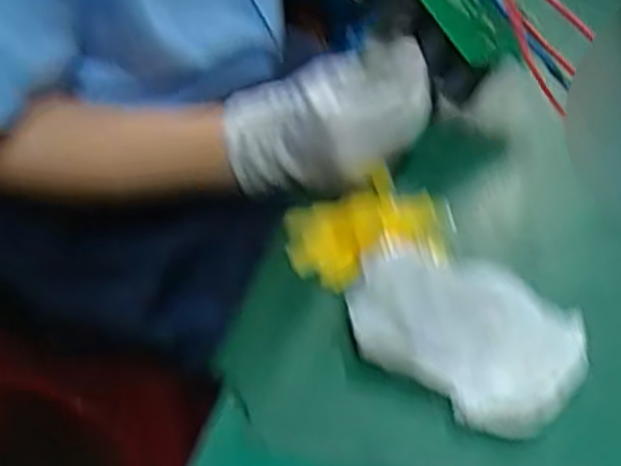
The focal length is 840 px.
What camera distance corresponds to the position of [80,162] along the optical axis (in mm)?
584

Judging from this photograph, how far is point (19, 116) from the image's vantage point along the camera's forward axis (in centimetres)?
55.3

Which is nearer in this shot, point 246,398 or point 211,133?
point 246,398

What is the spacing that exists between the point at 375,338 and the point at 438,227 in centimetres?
13.7

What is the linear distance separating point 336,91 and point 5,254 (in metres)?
0.34

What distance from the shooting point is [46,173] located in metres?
0.59

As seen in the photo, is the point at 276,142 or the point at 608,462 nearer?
the point at 608,462

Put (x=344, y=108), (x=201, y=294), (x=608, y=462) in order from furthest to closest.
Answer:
(x=201, y=294) → (x=344, y=108) → (x=608, y=462)

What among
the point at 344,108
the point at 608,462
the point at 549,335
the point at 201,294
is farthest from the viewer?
the point at 201,294

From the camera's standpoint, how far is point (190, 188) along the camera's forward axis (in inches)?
23.87

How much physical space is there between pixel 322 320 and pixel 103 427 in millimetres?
482

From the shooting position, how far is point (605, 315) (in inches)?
20.28

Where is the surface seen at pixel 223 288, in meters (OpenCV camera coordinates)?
(-0.069, 0.045, 0.675)

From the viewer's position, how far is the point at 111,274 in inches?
27.11

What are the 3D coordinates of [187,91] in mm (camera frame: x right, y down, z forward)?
(-96, -111, 668)

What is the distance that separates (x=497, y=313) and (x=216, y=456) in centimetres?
18.1

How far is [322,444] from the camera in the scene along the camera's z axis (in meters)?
0.43

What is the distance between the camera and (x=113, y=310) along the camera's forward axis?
71.4cm

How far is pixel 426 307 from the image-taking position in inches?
18.92

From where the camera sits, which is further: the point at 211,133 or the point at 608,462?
the point at 211,133

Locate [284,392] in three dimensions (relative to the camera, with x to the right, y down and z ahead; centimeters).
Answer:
(-1.3, 8.6, 45.5)

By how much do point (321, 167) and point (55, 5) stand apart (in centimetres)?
19.7

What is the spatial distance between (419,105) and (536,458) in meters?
0.24
